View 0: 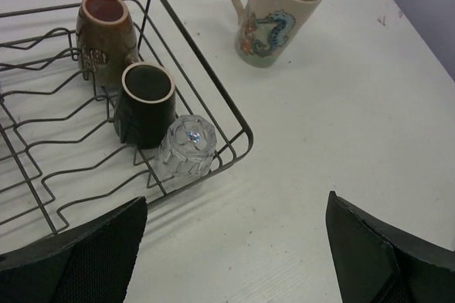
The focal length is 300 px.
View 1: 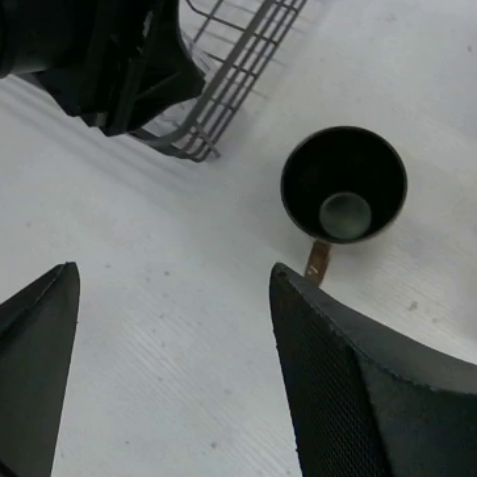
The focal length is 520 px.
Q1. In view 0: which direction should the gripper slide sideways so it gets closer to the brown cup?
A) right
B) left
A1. B

